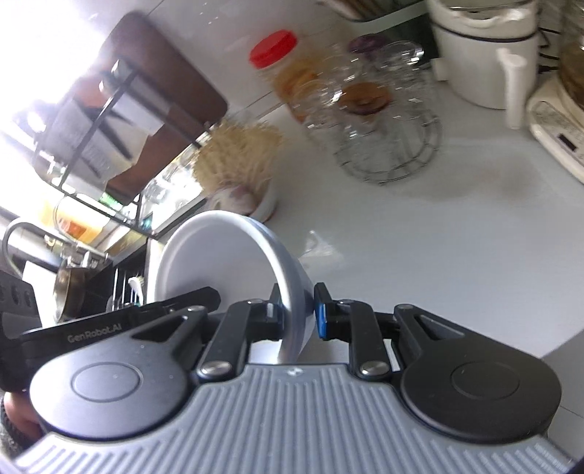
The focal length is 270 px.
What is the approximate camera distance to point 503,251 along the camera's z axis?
244 mm

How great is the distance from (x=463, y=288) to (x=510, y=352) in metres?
0.25

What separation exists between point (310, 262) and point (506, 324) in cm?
27.0

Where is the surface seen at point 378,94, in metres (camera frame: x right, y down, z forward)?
(0.089, -0.141, 0.258)

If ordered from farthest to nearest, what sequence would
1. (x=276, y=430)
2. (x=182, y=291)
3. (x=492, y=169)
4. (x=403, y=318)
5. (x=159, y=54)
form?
1. (x=159, y=54)
2. (x=492, y=169)
3. (x=182, y=291)
4. (x=403, y=318)
5. (x=276, y=430)

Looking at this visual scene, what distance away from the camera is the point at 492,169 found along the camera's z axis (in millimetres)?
284

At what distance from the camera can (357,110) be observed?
10.22 inches

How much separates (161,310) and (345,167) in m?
0.34

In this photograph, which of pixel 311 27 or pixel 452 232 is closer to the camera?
pixel 452 232

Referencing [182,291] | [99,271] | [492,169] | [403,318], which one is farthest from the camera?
[99,271]

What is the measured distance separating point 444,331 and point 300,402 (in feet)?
0.17

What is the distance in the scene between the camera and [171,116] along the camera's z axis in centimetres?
40.8

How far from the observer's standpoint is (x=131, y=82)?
32.5 cm

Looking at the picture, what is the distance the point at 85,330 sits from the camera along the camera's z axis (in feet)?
0.38

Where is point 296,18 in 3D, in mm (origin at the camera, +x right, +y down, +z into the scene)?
(1, -381, 391)

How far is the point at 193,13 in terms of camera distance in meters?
0.35

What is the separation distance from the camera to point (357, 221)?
0.36 m

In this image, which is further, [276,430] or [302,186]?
[302,186]

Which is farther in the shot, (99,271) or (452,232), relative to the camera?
(99,271)

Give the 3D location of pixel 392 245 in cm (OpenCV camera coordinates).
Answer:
(12.1, 2.6, 32.4)

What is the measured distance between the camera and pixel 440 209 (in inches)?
12.12

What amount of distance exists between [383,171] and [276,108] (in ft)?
1.09

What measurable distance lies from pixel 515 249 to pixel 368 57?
304 mm
